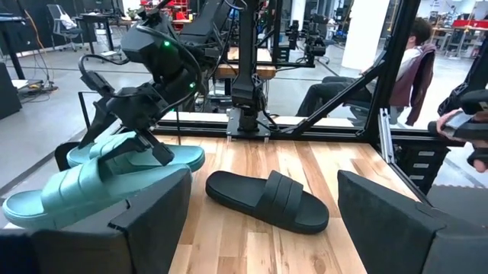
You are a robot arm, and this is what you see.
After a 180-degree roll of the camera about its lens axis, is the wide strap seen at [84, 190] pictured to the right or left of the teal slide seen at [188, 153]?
right
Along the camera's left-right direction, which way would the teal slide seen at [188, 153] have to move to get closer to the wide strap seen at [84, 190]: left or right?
left
